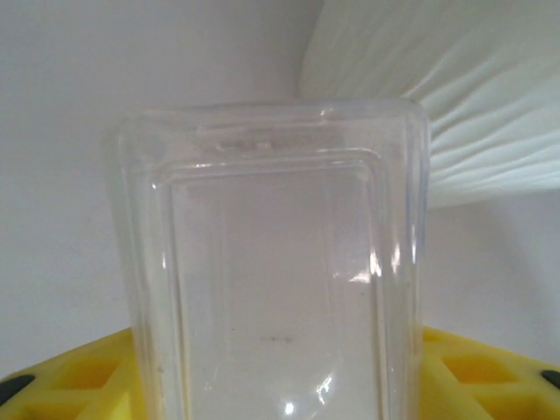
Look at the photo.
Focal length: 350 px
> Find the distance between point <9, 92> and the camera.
~27 cm
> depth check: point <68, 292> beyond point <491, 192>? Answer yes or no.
yes
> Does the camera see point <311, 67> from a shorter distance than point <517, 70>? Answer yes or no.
no
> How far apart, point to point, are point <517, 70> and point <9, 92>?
~34 cm
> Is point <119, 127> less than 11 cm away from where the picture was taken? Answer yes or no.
no
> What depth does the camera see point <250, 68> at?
~32 cm
